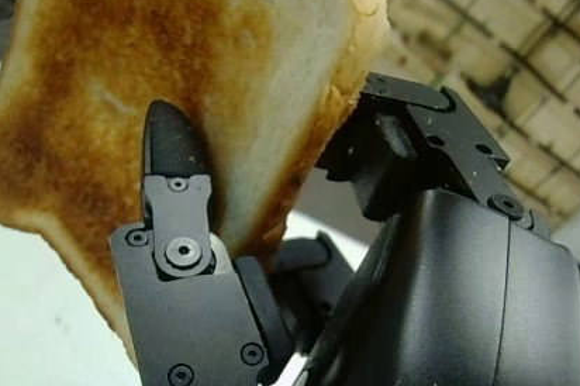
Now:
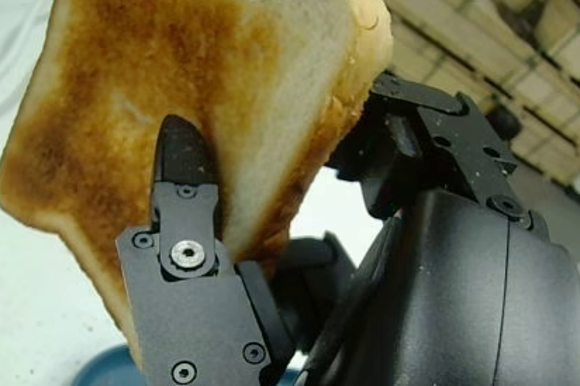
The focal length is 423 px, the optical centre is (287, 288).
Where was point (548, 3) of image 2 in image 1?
[513, 79]
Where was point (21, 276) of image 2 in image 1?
[8, 344]
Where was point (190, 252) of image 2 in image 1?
moved
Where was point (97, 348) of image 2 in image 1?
out of view
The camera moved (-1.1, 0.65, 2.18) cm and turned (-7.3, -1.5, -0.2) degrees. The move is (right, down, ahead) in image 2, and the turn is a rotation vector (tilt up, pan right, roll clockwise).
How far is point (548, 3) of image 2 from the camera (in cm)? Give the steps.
In image 1: (513, 79)
Lens distortion: small
Without the rotation = (513, 79) rotated by (7.3, 1.5, 0.2) degrees = (547, 4)
Parallax in x = 547 − 548 = -1 px, too small to triangulate
Depth ≈ 292.3 cm
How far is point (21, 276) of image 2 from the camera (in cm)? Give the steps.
In image 1: (8, 344)
Lens distortion: small
Without the rotation = (8, 344) rotated by (7.3, 1.5, 0.2) degrees = (26, 288)
Parallax in y = 288 − 276 = 12 px
Pixels from centre = 288 − 288 = 0 px
Depth = (focal length × move down − pixels from centre × move ahead) / parallax = (423 × 0.65 − 0 × 2.18) / 12 = (274.95 − 0) / 12 = 274.95 / 12 = 22.9 cm
